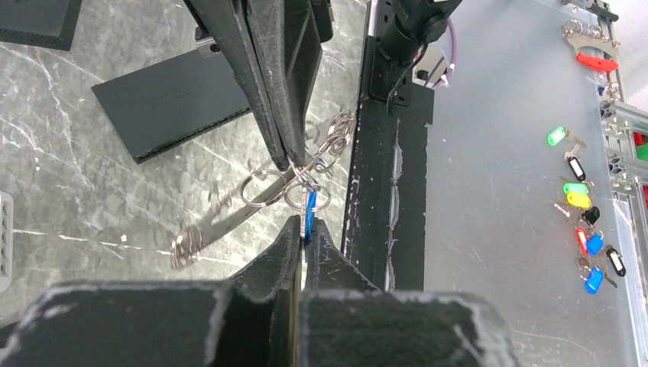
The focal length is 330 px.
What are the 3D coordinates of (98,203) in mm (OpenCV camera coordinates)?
(-254, 21, 370)

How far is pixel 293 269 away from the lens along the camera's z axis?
0.293 feet

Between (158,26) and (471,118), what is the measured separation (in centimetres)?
49.7

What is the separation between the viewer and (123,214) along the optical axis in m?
0.374

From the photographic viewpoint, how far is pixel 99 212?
36.8 centimetres

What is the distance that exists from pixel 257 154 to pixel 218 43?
1.001 ft

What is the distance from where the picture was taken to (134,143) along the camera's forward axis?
0.379 meters

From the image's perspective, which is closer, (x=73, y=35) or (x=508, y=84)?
(x=73, y=35)

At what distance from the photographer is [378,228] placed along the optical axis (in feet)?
1.485

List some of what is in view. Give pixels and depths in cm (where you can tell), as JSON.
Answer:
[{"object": "blue-tagged key", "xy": [309, 216], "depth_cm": 13.1}, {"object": "thin split ring", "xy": [296, 170]}]

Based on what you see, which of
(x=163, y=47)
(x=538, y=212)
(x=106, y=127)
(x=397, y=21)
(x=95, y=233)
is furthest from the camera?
(x=538, y=212)

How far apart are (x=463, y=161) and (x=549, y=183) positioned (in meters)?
0.173

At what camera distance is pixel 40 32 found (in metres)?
0.381

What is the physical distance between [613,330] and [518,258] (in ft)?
0.649

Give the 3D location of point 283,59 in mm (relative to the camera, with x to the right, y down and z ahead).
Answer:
(-16, -52, 137)

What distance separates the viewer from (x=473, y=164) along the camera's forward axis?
0.526 m

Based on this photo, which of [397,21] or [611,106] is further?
[611,106]

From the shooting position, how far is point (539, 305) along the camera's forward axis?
19.24 inches
